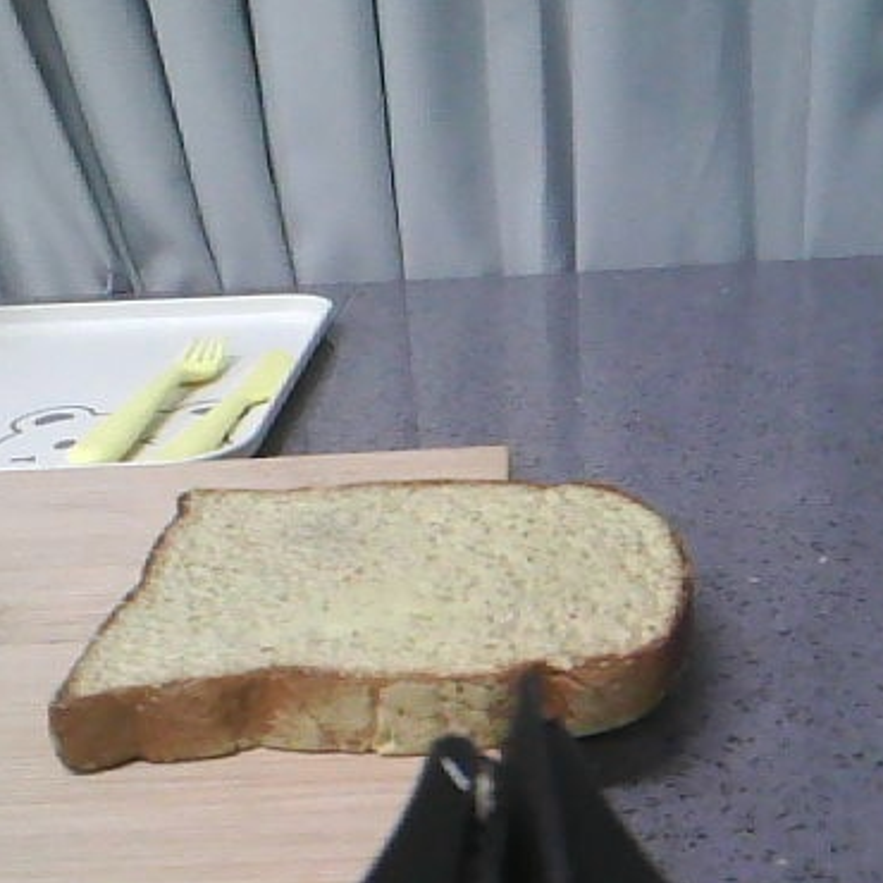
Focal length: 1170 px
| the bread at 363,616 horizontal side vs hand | Left |
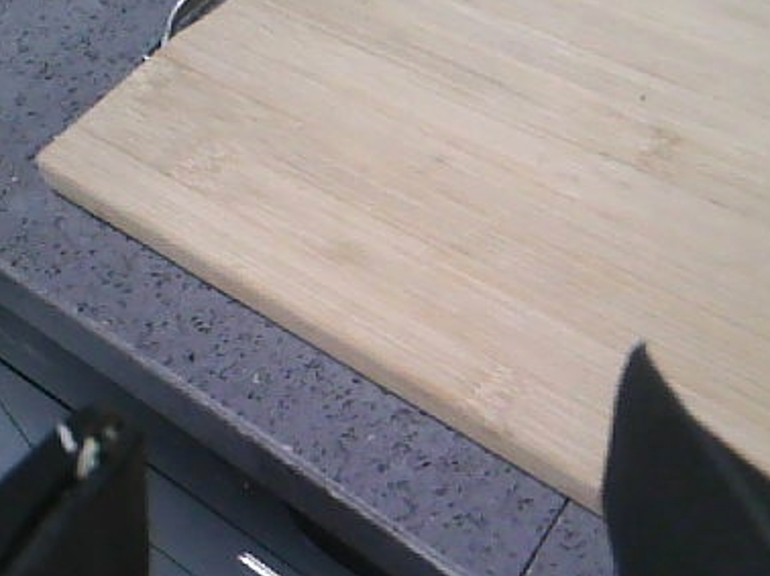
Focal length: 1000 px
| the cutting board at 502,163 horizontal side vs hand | Right |
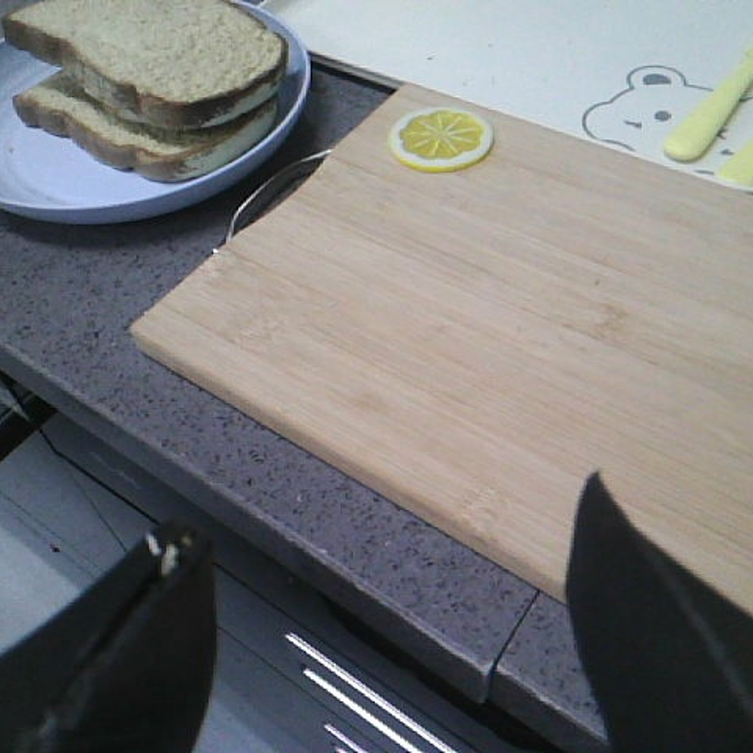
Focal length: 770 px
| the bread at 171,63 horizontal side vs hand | Left |
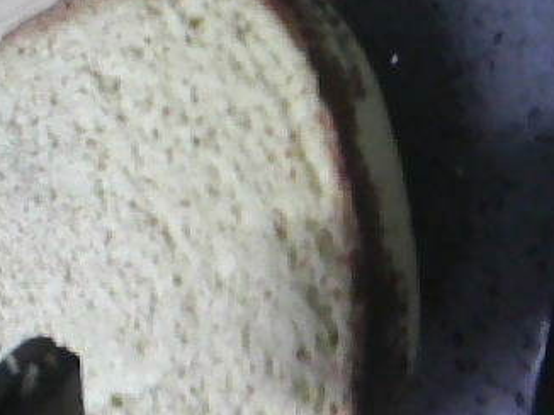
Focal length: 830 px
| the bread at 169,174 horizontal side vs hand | Left |
